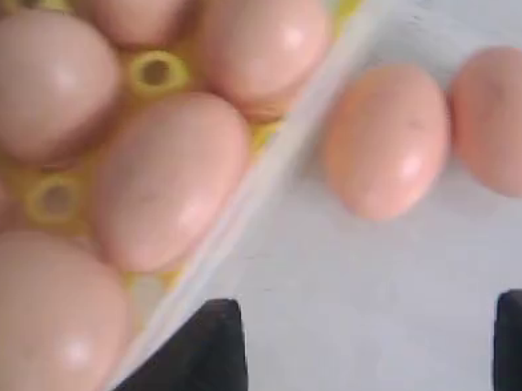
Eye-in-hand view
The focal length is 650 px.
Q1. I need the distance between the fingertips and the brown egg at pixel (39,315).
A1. About 91 millimetres

